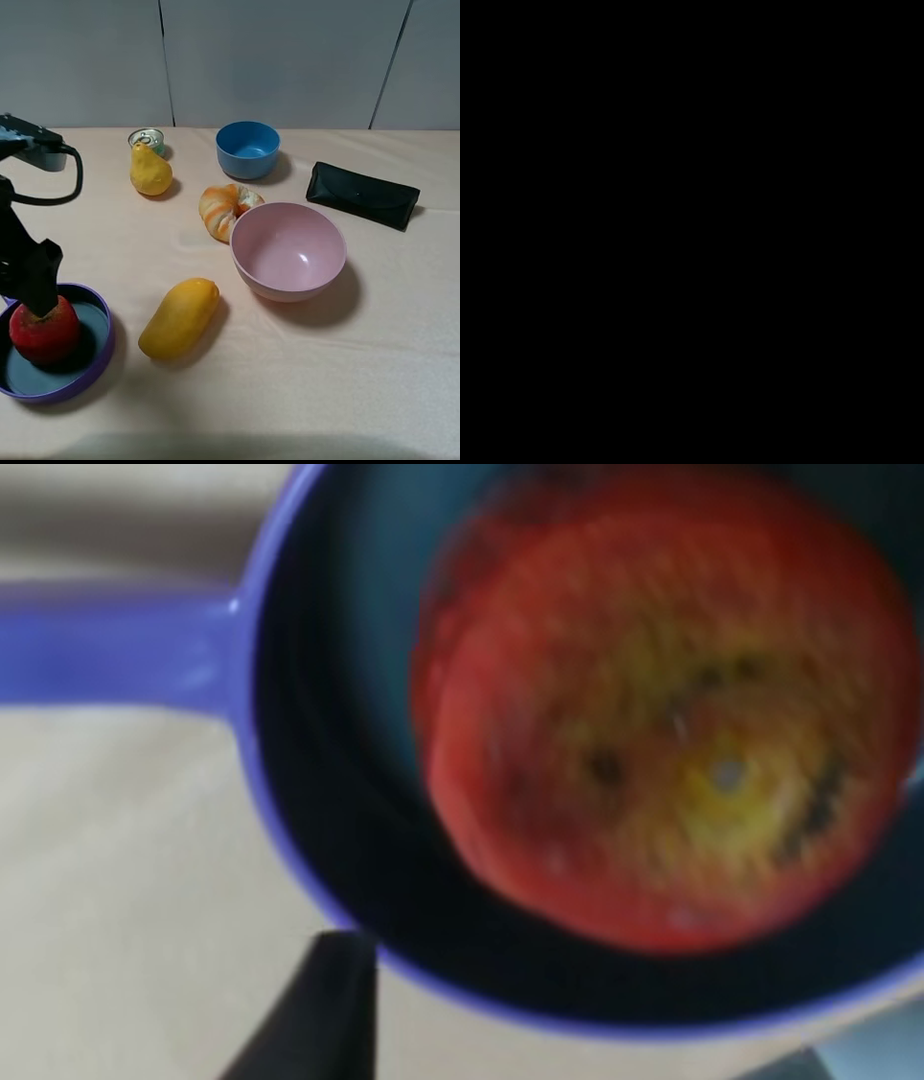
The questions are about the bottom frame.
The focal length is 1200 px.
The estimated width of the apple located at column 677, row 700 is 0.069 m.
Relative to the camera, the apple located at column 677, row 700 sits at a depth of 0.149 m.
